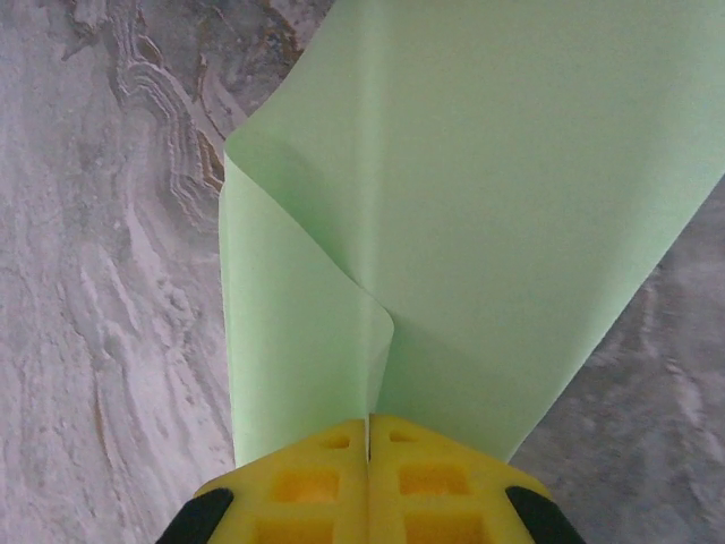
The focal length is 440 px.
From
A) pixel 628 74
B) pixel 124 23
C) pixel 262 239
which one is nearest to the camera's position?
pixel 628 74

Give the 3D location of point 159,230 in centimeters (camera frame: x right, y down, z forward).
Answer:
(-6.0, -1.2, 12.9)

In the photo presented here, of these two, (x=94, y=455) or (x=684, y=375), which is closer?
(x=684, y=375)

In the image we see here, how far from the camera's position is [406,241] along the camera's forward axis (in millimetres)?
92

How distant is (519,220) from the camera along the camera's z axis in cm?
8.3

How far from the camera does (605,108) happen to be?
79 mm

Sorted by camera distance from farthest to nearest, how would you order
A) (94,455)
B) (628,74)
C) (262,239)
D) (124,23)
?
(124,23) → (94,455) → (262,239) → (628,74)

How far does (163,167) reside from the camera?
13.2 centimetres

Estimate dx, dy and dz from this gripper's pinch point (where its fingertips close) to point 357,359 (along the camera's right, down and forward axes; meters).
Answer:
(-0.002, -0.017, 0.001)

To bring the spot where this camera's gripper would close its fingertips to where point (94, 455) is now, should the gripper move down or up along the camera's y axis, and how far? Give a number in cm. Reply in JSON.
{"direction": "down", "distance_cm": 1.8}

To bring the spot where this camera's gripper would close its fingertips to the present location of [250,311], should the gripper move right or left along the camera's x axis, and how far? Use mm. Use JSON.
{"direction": "left", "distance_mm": 28}

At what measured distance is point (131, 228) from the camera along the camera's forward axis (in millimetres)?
134

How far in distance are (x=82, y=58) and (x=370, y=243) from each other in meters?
0.136

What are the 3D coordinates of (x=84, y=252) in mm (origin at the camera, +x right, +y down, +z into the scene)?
(-89, -7, 140)

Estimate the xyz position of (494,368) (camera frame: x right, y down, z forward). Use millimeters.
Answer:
(25, 18, 84)

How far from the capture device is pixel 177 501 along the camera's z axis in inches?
4.50

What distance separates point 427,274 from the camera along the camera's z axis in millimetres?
89

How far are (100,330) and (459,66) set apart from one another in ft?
0.406

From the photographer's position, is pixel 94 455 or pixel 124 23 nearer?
pixel 94 455

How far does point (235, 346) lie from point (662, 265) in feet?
0.311

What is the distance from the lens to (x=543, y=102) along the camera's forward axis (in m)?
0.083

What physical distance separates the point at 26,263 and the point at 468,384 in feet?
0.502

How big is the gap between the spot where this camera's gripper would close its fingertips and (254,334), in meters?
0.036

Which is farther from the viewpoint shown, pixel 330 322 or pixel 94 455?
pixel 94 455

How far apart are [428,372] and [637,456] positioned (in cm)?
4.0

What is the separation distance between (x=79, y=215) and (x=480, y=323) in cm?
13.3

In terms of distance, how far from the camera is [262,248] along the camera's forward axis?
10.6cm
